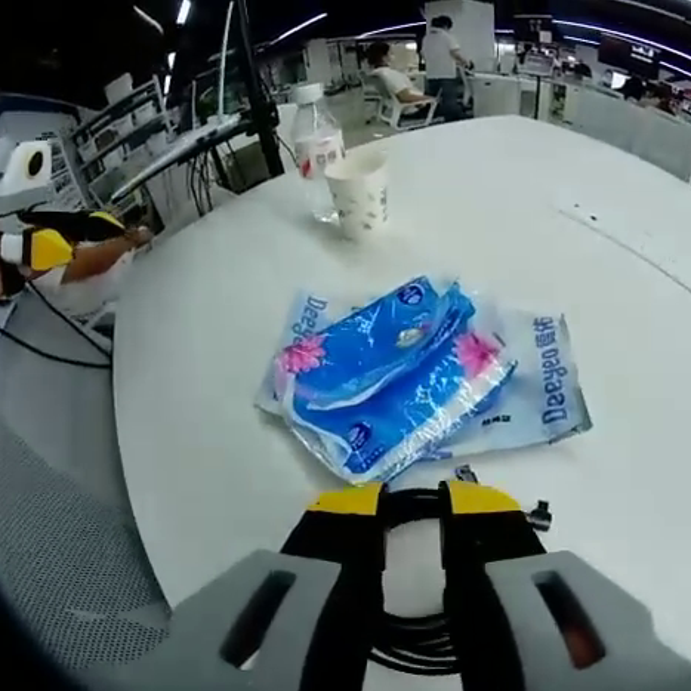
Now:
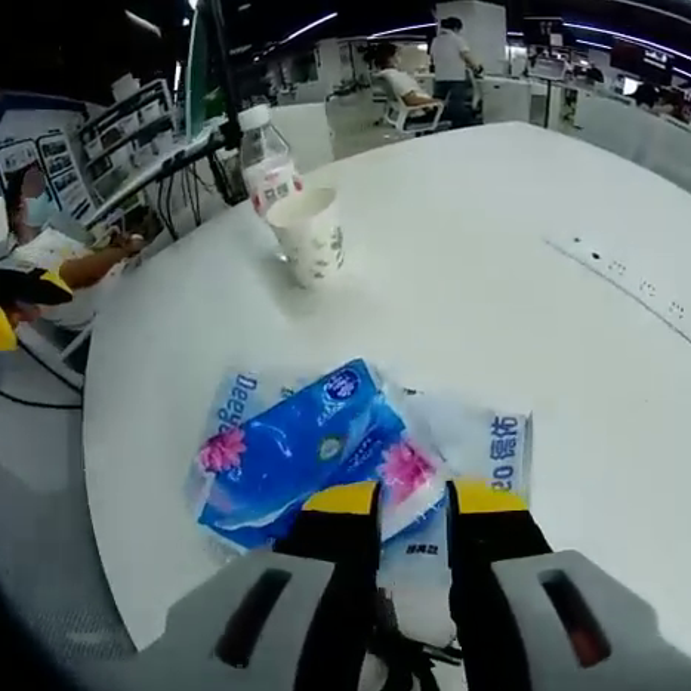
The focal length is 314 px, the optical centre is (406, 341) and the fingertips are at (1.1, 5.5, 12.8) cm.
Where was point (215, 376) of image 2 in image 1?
[283, 303]
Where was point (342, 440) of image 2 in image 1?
[421, 329]
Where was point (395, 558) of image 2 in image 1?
[473, 433]
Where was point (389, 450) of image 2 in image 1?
[459, 338]
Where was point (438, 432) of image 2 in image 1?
[498, 321]
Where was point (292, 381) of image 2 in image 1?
[360, 299]
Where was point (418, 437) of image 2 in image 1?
[482, 325]
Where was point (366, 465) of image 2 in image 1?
[442, 347]
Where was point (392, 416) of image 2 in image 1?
[466, 302]
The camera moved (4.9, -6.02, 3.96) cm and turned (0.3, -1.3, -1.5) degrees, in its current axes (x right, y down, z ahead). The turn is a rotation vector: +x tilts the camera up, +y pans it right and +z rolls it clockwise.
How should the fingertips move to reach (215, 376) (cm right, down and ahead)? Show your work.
Match in image 1: (283, 303)
Lens distortion: too large to triangulate
Depth: about 23.3 cm
Right of the camera: about -16.5 cm
Down from the camera: about 3.0 cm
From the fingertips = (right, down, depth) - fingertips = (-16.5, 3.0, 23.3) - (1.1, 5.5, 12.8) = (-17.6, -2.5, 10.5) cm
Would the fingertips close on that exact spot? no
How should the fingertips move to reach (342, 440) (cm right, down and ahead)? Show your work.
Match in image 1: (421, 329)
Lens distortion: small
With the camera's turn undone = (421, 329) rotated by (-0.3, 1.3, 1.5) degrees = (428, 331)
Parallax in y = 331 - 440 = -109 px
Pixels from centre = 331 - 341 = -10 px
Depth = (focal length * move down - pixels from centre * move ahead) / parallax = (314 * (-6.02) - (-10) * 3.96) / (-109) = (-1890.28 - (-39.6)) / (-109) = -1850.68 / (-109) = 17.0 cm
Right of the camera: about -3.6 cm
Down from the camera: about 5.6 cm
From the fingertips = (right, down, depth) - fingertips = (-3.6, 5.6, 17.0) - (1.1, 5.5, 12.8) = (-4.7, 0.1, 4.2) cm
Would the fingertips close on that exact spot? no
